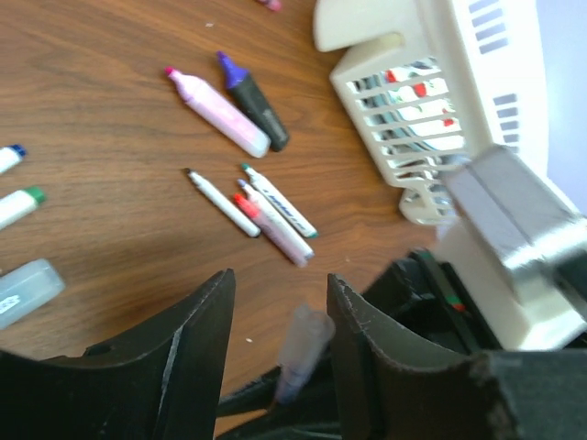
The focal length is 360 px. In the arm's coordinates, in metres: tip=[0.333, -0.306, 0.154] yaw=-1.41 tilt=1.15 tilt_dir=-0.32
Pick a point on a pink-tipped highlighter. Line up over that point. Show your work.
Pink-tipped highlighter: at (196, 92)
Spot straight below the gripper: (137, 271)
Offset right in the picture: about 0.031 m
Offset up in the picture: about 0.134 m
Picture right, in the arm's axes = (cos(yaw), sin(yaw)) = (cos(-1.41), sin(-1.41)) = (0.160, -0.987)
Picture up, in the arm's axes = (-sin(yaw), cos(yaw)) = (0.987, 0.160)
Move = offset right * picture right + offset up * picture up = 0.031 * (0.160, -0.987) + 0.134 * (0.987, 0.160) = (0.137, -0.009) m
Target = tip + move = (0.333, -0.306) + (0.137, -0.009) = (0.470, -0.315) m
Length of the move = sqrt(0.137^2 + (-0.009)^2) = 0.137 m
Lined up already (within 0.02 m)? 0.137 >= 0.02, so no
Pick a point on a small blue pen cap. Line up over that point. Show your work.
Small blue pen cap: at (16, 147)
Spot straight below the gripper: (137, 271)
Offset right in the picture: about -0.073 m
Offset up in the picture: about 0.070 m
Picture right, in the arm's axes = (cos(yaw), sin(yaw)) = (cos(-1.41), sin(-1.41)) = (0.160, -0.987)
Picture up, in the arm's axes = (-sin(yaw), cos(yaw)) = (0.987, 0.160)
Move = offset right * picture right + offset up * picture up = -0.073 * (0.160, -0.987) + 0.070 * (0.987, 0.160) = (0.057, 0.083) m
Target = tip + move = (0.333, -0.306) + (0.057, 0.083) = (0.390, -0.223) m
Length of the move = sqrt(0.057^2 + 0.083^2) = 0.101 m
Lined up already (within 0.02 m)? 0.101 >= 0.02, so no
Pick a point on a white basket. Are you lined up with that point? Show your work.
White basket: at (449, 86)
Spot straight below the gripper: (137, 271)
Offset right in the picture: about 0.213 m
Offset up in the picture: about 0.165 m
Picture right, in the arm's axes = (cos(yaw), sin(yaw)) = (cos(-1.41), sin(-1.41)) = (0.160, -0.987)
Picture up, in the arm's axes = (-sin(yaw), cos(yaw)) = (0.987, 0.160)
Move = offset right * picture right + offset up * picture up = 0.213 * (0.160, -0.987) + 0.165 * (0.987, 0.160) = (0.197, -0.184) m
Target = tip + move = (0.333, -0.306) + (0.197, -0.184) = (0.530, -0.490) m
Length of the move = sqrt(0.197^2 + (-0.184)^2) = 0.270 m
Lined up (within 0.02 m)? 0.270 >= 0.02, so no
